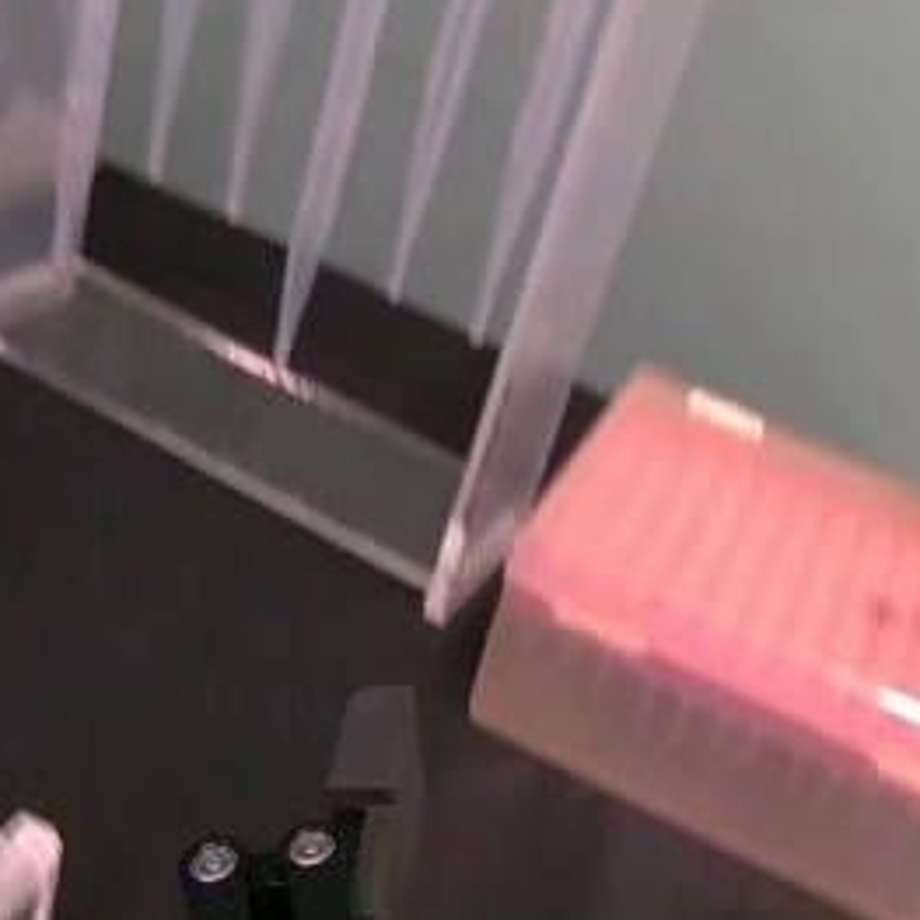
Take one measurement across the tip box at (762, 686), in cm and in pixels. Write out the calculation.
Real size ~ 9.5 cm
Edges: (690, 831), (871, 468)
Size in pixels = sqrt((871 - 690)**2 + (831 - 468)**2) = 406 px
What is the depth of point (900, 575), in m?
0.31
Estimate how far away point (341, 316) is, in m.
0.43
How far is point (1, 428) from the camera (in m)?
0.35
